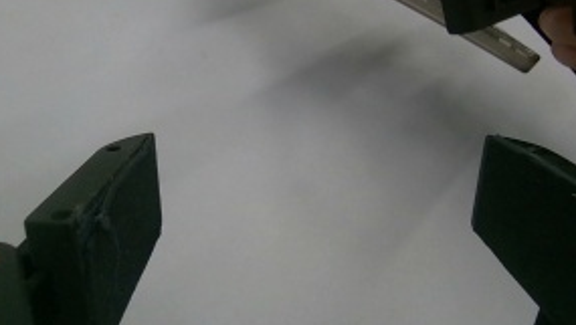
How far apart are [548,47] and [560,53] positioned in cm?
25.1

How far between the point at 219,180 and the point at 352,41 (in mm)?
161

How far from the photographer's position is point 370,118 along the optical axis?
0.29 m

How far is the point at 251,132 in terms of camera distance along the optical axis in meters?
0.23

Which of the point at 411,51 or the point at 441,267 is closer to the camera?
the point at 441,267

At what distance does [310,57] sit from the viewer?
0.930ft

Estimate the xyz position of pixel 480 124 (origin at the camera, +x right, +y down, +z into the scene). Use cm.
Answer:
(14.9, -3.0, 34.6)

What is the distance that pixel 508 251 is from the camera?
91 millimetres

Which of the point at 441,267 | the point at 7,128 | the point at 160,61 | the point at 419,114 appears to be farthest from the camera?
the point at 419,114

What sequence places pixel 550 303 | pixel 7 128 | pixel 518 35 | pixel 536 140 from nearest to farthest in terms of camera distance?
pixel 550 303 → pixel 7 128 → pixel 536 140 → pixel 518 35

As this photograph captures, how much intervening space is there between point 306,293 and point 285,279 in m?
0.01

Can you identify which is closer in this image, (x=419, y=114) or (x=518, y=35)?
(x=419, y=114)

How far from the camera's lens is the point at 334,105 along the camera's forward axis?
0.27 meters

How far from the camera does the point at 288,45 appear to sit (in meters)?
0.28

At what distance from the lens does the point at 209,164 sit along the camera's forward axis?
0.693 ft

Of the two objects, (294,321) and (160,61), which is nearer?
(294,321)

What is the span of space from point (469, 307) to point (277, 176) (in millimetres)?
136

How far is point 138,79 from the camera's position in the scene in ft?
0.70

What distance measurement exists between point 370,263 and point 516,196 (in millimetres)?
153

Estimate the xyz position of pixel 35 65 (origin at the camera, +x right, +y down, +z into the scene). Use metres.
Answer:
(-0.112, -0.043, 0.188)

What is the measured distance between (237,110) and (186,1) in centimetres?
7.5

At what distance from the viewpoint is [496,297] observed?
0.888 feet

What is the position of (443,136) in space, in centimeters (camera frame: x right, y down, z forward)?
(11.1, -1.9, 31.8)
